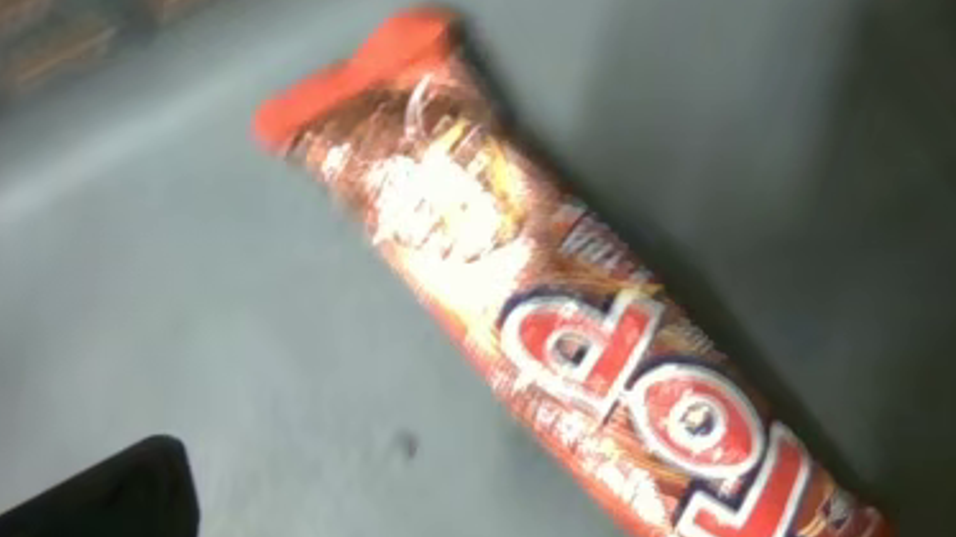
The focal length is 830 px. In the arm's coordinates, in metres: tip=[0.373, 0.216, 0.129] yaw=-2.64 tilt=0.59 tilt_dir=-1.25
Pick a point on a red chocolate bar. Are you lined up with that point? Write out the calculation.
Red chocolate bar: pixel (573, 369)
Spot straight below the gripper: (523, 390)
Error right in the picture ≈ 0.011 m
Error up in the picture ≈ 0.005 m
Picture right, in the arm's axes = (cos(yaw), sin(yaw)) = (cos(-2.64), sin(-2.64)) = (-0.877, -0.481)
Picture up, in the arm's axes = (-sin(yaw), cos(yaw)) = (0.481, -0.877)
Move = error right · picture right + error up · picture up = 0.011 · (-0.877, -0.481) + 0.005 · (0.481, -0.877) = (-0.007, -0.010) m
Target = tip + move = (0.373, 0.216) + (-0.007, -0.010) = (0.366, 0.206) m
Distance to move = √((-0.007)² + (-0.010)²) = 0.012 m
Lined up (within 0.02 m)? 0.012 < 0.02, so yes
